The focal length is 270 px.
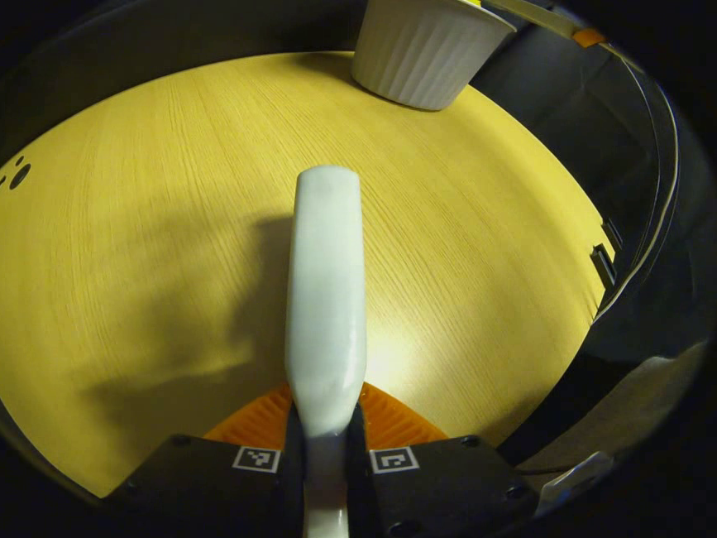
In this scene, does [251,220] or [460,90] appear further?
[460,90]

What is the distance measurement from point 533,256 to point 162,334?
40.2cm

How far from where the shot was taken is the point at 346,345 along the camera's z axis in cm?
10.7

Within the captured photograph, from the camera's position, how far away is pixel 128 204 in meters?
0.17

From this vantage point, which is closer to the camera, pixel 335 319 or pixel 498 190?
pixel 335 319

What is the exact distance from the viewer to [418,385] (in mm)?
197

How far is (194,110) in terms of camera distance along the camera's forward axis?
0.742ft

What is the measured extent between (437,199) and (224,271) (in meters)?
0.23

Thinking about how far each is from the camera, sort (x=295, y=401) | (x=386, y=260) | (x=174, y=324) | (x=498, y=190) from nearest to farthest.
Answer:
1. (x=295, y=401)
2. (x=174, y=324)
3. (x=386, y=260)
4. (x=498, y=190)

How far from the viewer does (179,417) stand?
133 millimetres

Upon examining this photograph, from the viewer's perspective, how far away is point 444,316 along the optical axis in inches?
8.83

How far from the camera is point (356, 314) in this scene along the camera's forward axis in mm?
115

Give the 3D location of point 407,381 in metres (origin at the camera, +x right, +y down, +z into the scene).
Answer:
(0.042, 0.104, 0.196)

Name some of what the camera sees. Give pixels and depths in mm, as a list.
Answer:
- broom [327,290]: 114 mm
- desk [141,233]: 167 mm

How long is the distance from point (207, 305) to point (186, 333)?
0.03 m

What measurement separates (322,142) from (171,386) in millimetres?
293

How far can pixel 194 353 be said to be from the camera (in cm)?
15.6

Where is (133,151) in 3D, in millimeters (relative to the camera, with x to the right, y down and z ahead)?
(-247, -153, 187)
